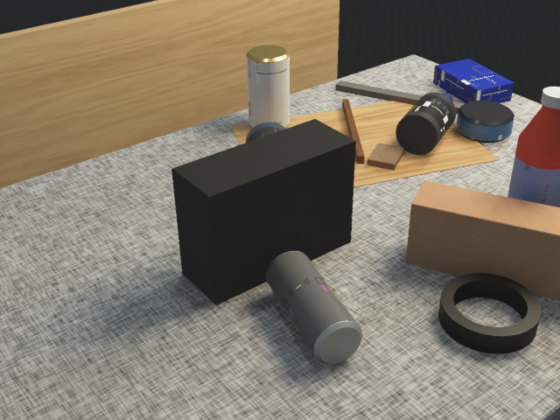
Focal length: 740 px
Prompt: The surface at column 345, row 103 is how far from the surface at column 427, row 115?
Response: 19.0 cm

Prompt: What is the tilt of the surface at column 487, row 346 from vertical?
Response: 0 degrees

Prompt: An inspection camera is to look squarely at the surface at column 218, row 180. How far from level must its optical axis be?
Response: 90 degrees

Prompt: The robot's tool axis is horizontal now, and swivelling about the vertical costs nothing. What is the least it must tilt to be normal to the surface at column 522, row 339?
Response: 0 degrees

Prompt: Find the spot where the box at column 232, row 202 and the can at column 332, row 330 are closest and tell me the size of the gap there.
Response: 1.6 cm

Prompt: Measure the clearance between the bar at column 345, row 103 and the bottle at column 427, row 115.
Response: 5.3 cm

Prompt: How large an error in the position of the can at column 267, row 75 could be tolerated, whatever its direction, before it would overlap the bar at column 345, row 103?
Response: 9.1 cm

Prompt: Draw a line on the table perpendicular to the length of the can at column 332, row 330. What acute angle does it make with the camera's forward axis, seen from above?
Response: 68 degrees

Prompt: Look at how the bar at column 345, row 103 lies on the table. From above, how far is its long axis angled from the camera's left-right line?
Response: 88 degrees

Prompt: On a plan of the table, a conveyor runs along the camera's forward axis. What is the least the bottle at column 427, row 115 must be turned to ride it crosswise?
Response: 62 degrees

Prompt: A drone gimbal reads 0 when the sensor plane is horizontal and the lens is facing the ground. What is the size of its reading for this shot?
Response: 57 degrees

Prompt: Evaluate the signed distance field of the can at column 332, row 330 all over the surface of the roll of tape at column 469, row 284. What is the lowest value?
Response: 9.7 cm

